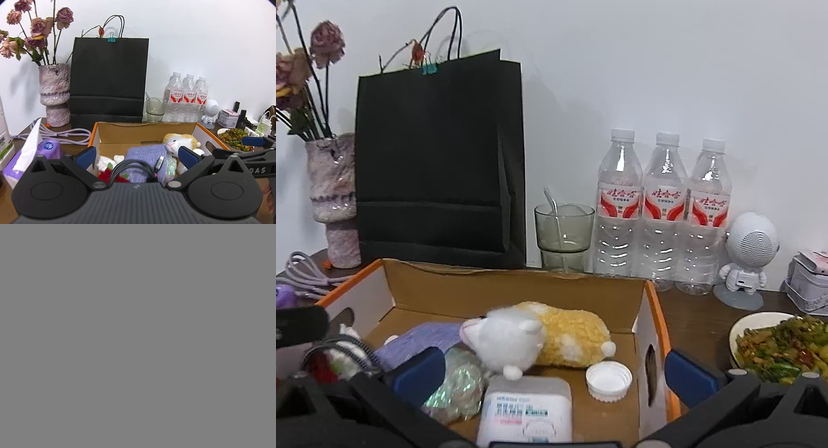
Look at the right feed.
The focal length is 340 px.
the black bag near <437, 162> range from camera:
43.4 cm
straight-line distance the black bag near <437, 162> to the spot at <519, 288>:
20.9 cm
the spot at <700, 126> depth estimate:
44.8 cm
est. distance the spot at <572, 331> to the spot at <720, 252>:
28.7 cm
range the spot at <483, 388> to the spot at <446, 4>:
57.8 cm
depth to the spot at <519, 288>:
36.7 cm
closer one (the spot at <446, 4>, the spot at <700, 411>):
The spot at <700, 411>
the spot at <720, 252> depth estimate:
44.9 cm
